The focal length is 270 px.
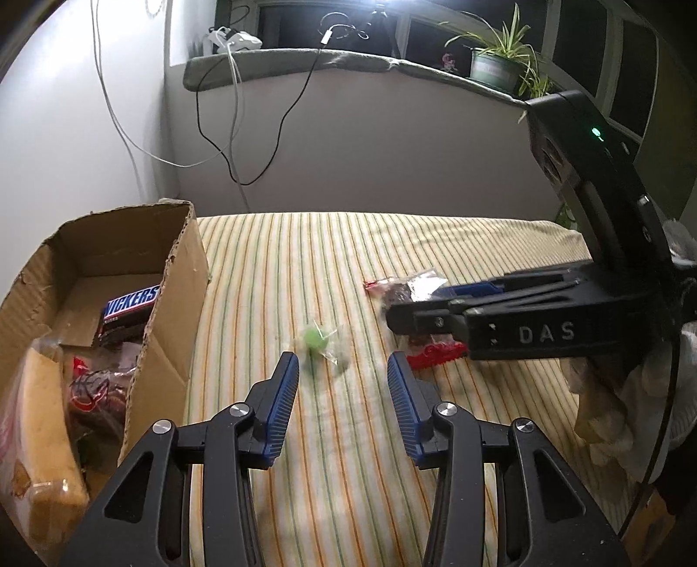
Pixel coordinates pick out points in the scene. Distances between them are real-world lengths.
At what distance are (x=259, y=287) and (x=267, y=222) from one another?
0.279 feet

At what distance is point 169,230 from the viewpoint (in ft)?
0.529

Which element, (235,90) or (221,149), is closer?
(235,90)

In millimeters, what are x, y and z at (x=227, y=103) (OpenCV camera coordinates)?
(-231, -371, 400)

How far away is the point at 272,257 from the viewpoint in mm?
213

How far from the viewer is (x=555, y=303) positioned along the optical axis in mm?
71

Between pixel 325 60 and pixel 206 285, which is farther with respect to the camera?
pixel 325 60

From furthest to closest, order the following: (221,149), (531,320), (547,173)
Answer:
(221,149)
(547,173)
(531,320)

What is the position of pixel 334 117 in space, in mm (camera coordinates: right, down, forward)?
(-19, -352, 464)

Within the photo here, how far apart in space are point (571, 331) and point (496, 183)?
0.715m

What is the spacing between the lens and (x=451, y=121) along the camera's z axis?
483 mm

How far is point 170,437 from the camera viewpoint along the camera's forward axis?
58mm

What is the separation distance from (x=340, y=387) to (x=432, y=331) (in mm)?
61

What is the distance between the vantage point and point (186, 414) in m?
0.121

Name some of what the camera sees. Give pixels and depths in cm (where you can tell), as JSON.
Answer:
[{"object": "packet", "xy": [431, 353], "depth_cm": 15.0}, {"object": "potted plant", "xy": [497, 65]}, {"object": "small green wrapped candy", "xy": [317, 339], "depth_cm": 15.4}, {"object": "cardboard box", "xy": [174, 305], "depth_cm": 11.5}]

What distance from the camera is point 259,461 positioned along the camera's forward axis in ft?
0.211

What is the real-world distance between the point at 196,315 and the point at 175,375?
0.169ft

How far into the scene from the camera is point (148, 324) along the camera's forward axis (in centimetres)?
8.8
